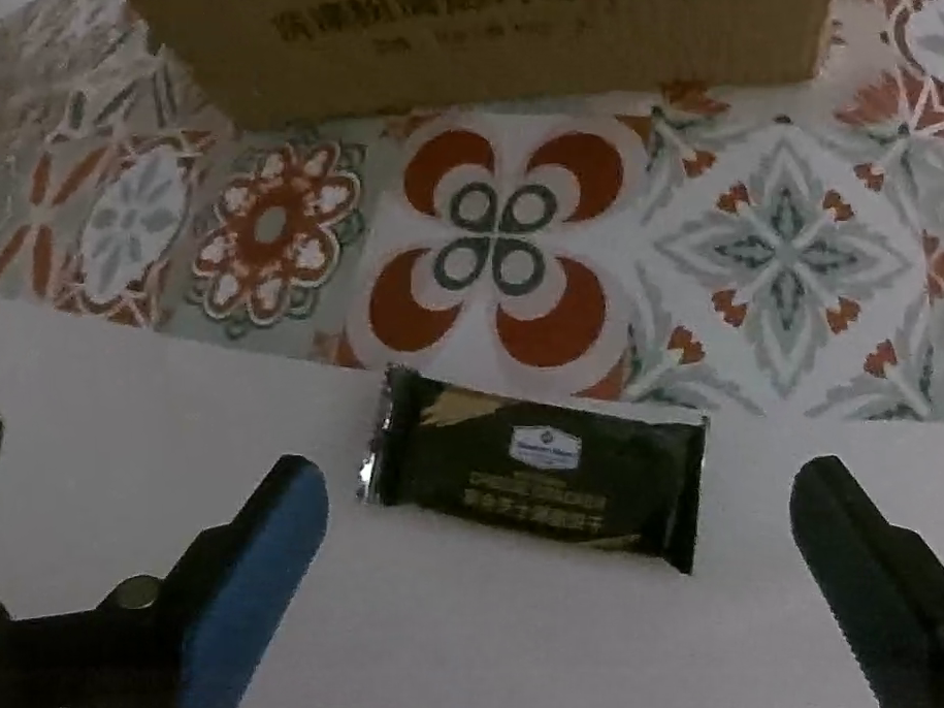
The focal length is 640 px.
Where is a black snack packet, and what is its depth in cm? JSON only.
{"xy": [563, 474], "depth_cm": 15.7}
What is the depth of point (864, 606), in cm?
7.5
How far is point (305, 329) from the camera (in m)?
0.20
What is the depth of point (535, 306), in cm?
18.8
